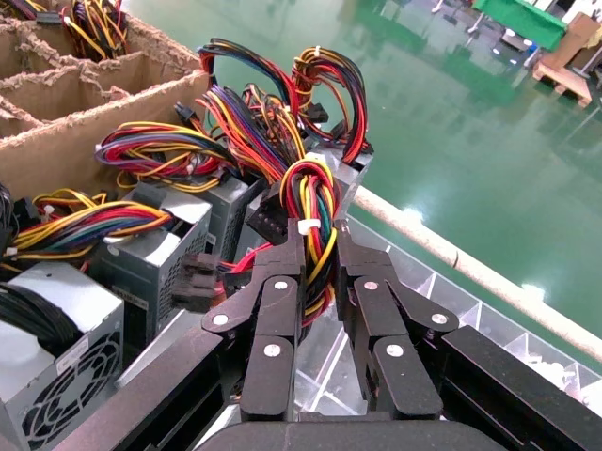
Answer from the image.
**Question:** Where along the depth axis is the spot at pixel (x=71, y=376), counting from the camera? (Unit: centimetres) Answer in JSON.
**Answer:** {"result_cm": 25.1}

**Question:** The spot at pixel (x=391, y=303) nearer to the lens than the spot at pixel (x=502, y=433)? Answer in JSON.
**Answer:** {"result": false}

**Question:** What is the range offset of the spot at pixel (x=0, y=36) behind the spot at pixel (x=403, y=393)? (Unit: centimetres) Answer in JSON.
**Answer:** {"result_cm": 32.7}

**Question:** So how far is the spot at pixel (x=348, y=75) from the spot at pixel (x=272, y=77)? (Unit: centimetres) Answer in JSON.
**Answer:** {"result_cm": 8.0}

**Question:** From this vantage point, how far off is the spot at pixel (x=272, y=77)? (Unit: centimetres) Answer in JSON.
**Answer:** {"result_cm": 43.4}

**Question:** Tell me how far into the scene the spot at pixel (x=348, y=75) sits, measured from the camera. (Unit: centimetres) Answer in JSON.
**Answer:** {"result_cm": 43.4}

